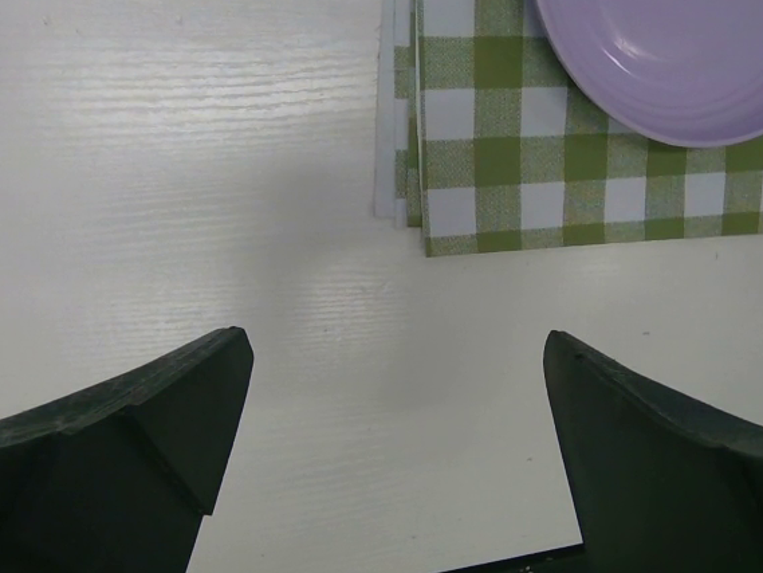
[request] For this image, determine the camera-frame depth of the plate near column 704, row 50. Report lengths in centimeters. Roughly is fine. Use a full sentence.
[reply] In camera coordinates, the plate has a depth of 27 cm.
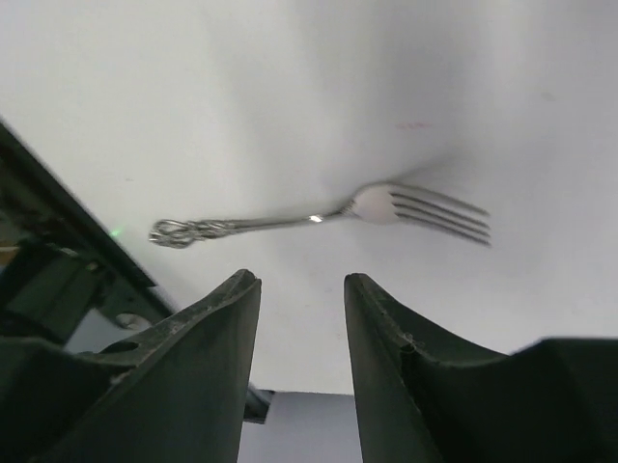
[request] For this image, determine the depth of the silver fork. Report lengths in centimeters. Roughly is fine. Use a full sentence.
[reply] In camera coordinates, the silver fork has a depth of 20 cm.
